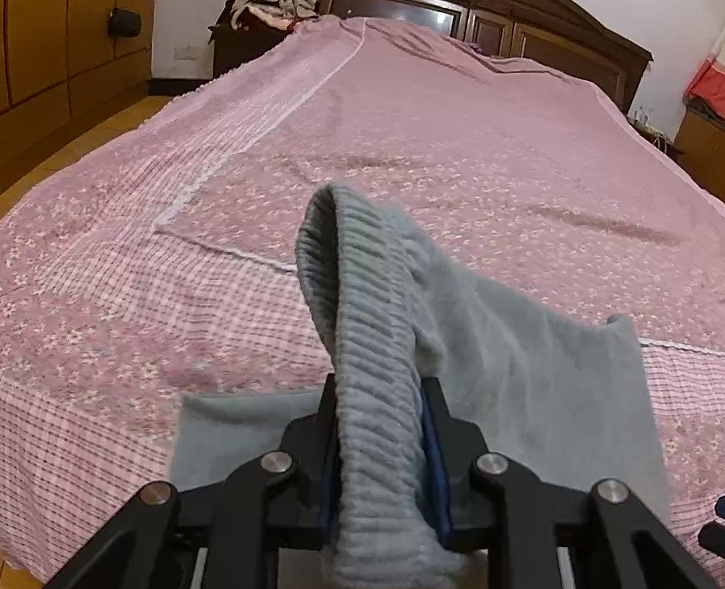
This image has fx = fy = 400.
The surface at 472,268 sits 13.0in from the camera.
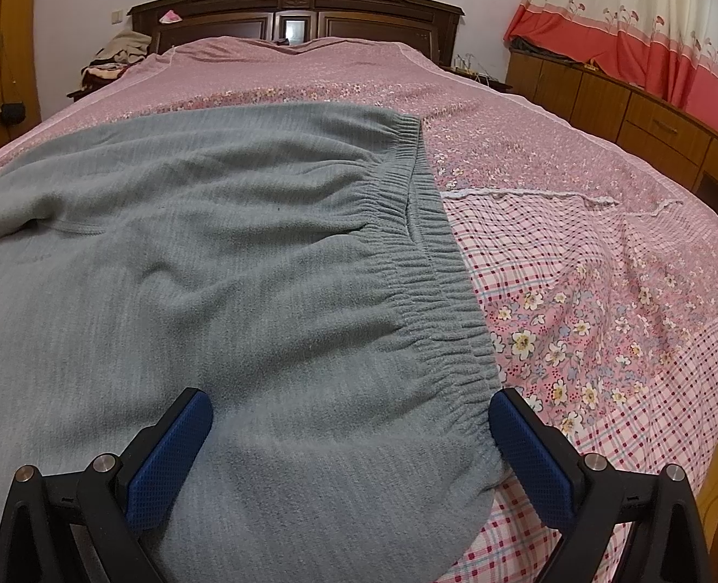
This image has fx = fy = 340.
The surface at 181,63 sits 42.6in from the camera.
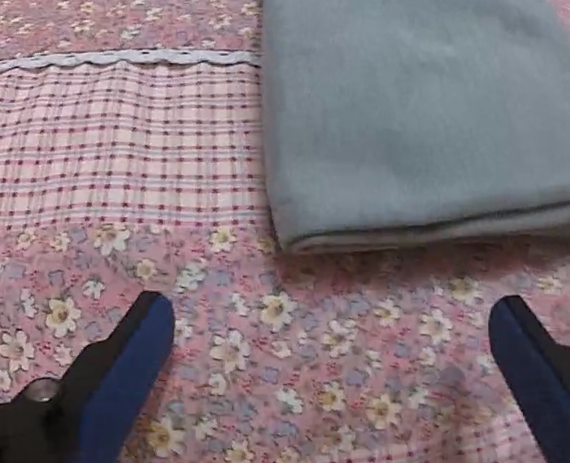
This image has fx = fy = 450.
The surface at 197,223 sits 6.3in from the camera.
